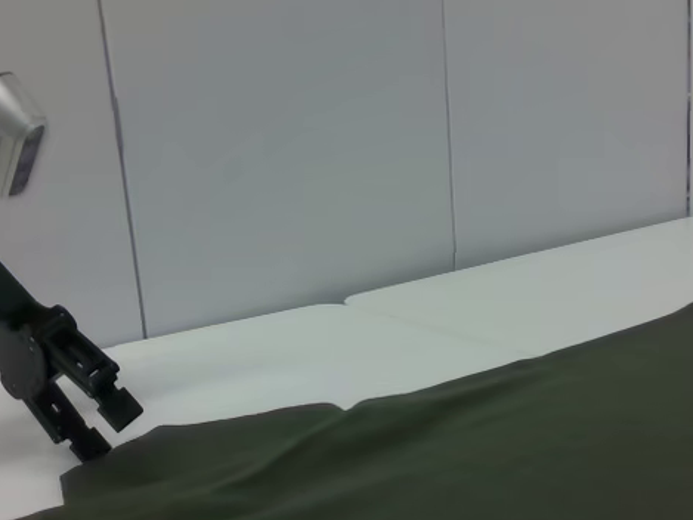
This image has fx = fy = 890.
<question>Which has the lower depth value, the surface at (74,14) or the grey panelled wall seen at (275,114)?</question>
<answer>The surface at (74,14) is the nearer one.</answer>
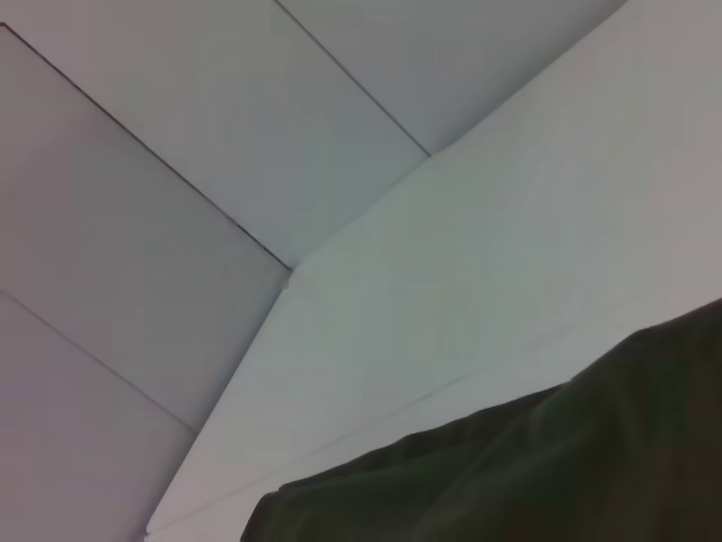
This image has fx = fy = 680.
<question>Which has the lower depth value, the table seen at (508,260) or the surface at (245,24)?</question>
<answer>The table seen at (508,260) is the nearer one.</answer>
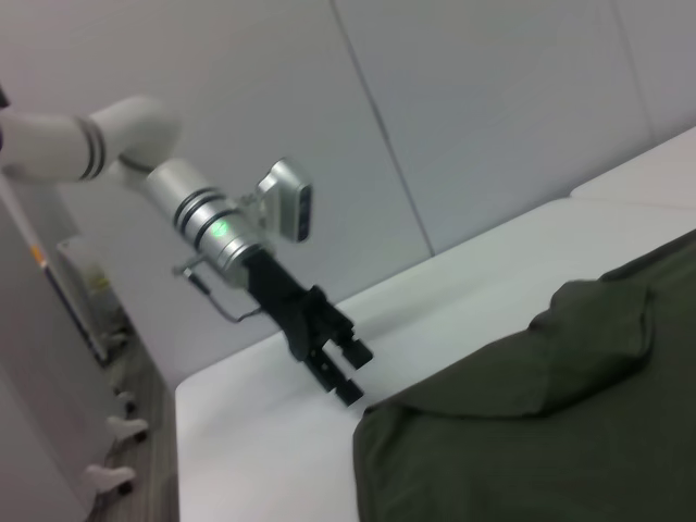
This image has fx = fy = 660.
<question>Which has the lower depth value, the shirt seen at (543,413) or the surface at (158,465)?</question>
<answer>The shirt seen at (543,413) is the nearer one.</answer>
